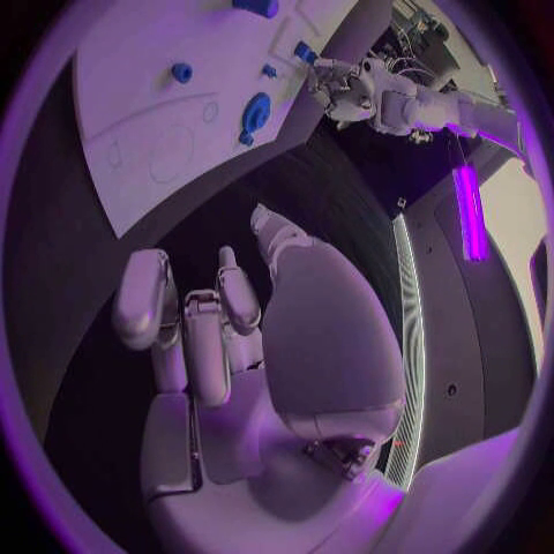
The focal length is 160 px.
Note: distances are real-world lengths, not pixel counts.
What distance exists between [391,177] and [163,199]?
2833mm

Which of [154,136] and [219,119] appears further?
[219,119]

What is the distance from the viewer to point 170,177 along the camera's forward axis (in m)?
0.156

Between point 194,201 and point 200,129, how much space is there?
122 mm

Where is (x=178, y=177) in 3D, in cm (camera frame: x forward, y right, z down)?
(16.9, -12.5, -10.6)

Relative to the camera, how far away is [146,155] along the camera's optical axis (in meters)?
0.105

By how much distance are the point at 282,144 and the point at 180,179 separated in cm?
37.9

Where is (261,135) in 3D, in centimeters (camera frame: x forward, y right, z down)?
(28.2, -2.3, -24.2)

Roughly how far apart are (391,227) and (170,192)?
2.730m

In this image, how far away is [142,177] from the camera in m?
0.117

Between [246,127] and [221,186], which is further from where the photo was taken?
[221,186]

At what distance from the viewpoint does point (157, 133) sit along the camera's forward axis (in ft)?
0.329

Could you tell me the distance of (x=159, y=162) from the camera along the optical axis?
12.7cm

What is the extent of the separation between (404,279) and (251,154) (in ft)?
6.412

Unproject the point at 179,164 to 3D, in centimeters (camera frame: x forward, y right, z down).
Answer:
(15.6, -11.6, -11.3)

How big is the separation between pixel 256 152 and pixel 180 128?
0.250m

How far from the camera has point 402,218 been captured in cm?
195.1

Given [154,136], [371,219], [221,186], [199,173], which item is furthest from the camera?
[371,219]

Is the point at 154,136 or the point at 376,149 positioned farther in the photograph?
the point at 376,149

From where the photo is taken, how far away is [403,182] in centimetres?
175.8

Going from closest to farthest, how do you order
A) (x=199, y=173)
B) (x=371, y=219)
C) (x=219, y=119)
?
(x=219, y=119), (x=199, y=173), (x=371, y=219)

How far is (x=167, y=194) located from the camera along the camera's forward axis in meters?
0.171

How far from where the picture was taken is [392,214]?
2.127 m
